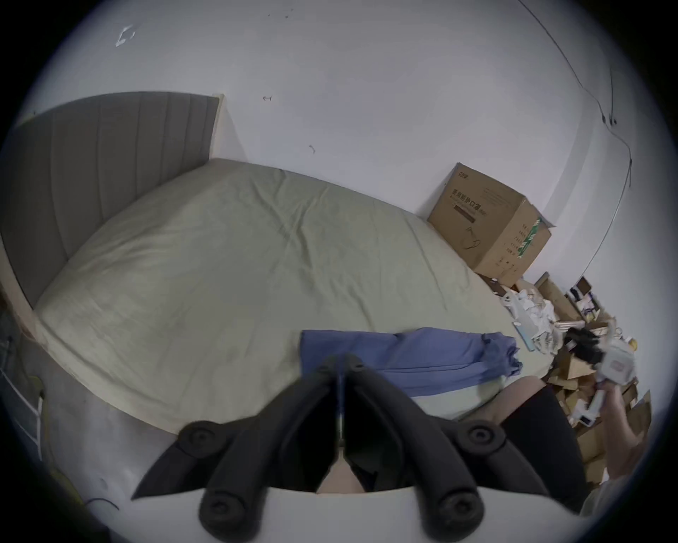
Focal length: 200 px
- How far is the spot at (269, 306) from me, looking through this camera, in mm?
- 336 mm from the camera.
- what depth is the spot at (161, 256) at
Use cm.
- 30.9 cm.
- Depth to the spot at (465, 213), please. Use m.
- Roughly 1.034 m.
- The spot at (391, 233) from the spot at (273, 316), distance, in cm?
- Estimated: 63.9 cm.
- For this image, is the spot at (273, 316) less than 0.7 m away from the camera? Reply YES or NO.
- YES
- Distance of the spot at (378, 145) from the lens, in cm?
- 102.3 cm.
